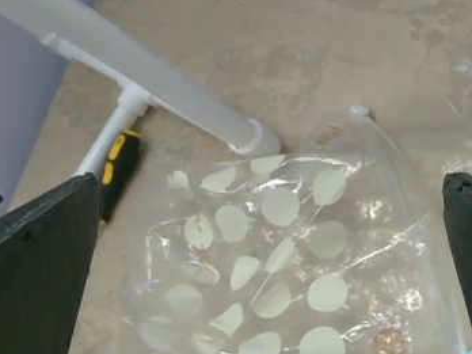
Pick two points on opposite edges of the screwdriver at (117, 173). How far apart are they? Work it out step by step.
Actual span ~ 10.2 cm
Endpoints: (102, 222), (132, 130)
Apparent span = sqrt((132 - 102)**2 + (222 - 130)**2) = 97 px
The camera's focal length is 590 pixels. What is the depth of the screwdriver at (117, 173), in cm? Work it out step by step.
Depth = focal length * actual span / apparent span = 590 * 10.2 / 97 = 62.0 cm
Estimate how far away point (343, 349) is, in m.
0.383
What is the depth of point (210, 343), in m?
0.405
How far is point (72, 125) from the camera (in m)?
0.736
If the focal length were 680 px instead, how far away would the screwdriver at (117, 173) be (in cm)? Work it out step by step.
Depth = focal length * actual span / apparent span = 680 * 10.2 / 97 = 71.5 cm
